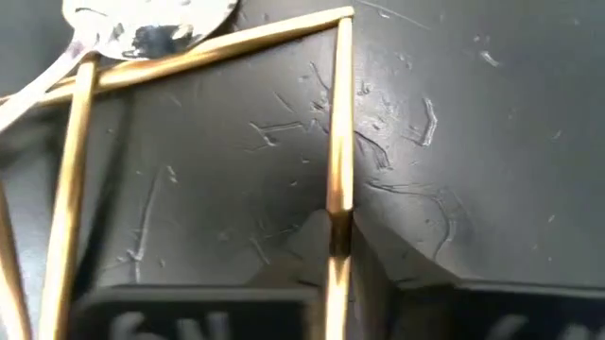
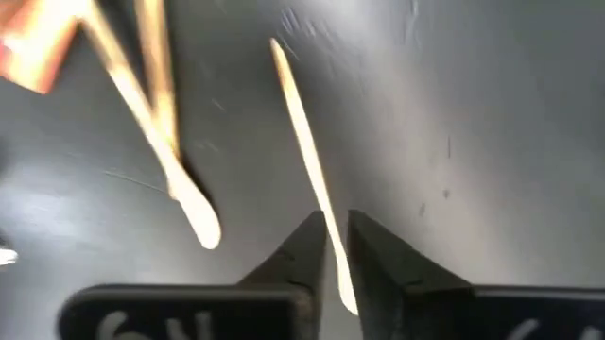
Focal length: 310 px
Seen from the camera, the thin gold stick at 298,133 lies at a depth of 19 centimetres.
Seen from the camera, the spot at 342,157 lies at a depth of 20 centimetres.
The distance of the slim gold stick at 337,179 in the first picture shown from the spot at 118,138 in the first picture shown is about 7 centimetres.
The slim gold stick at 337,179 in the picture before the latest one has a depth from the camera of 9 centimetres.
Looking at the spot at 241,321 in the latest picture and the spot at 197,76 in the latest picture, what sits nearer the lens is the spot at 241,321 in the latest picture.
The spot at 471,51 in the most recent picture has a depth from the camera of 18 centimetres.
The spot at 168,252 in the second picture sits 22 centimetres from the camera.
